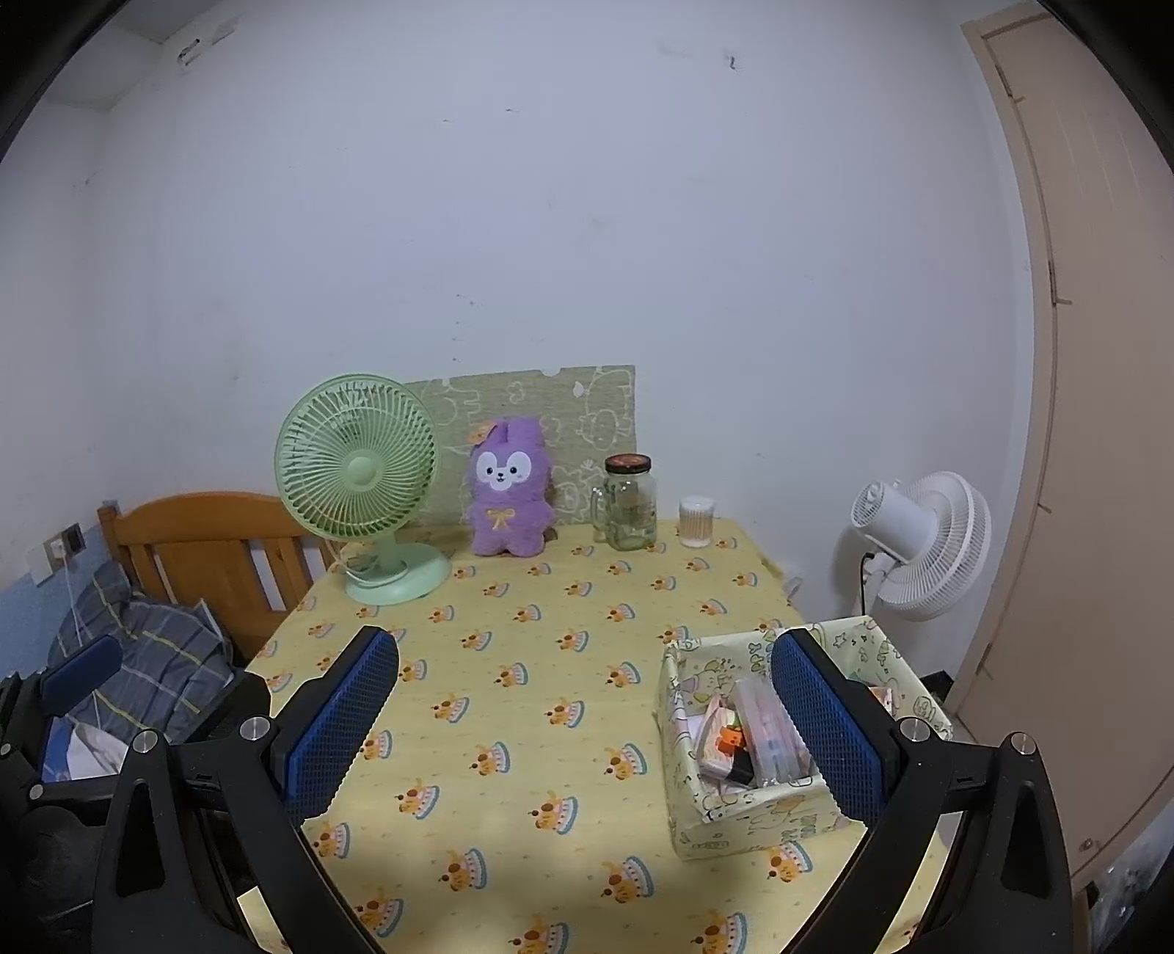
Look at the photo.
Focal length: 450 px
<question>Reading the image from right to left, which do you come to first, the white fan at (931, 528) or the green desk fan at (356, 445)?</question>
<answer>the white fan</answer>
<question>A tray lid slides in from the camera's right side. Which is hidden first: the white fan at (931, 528) or the purple plush bunny?</question>
<answer>the white fan</answer>
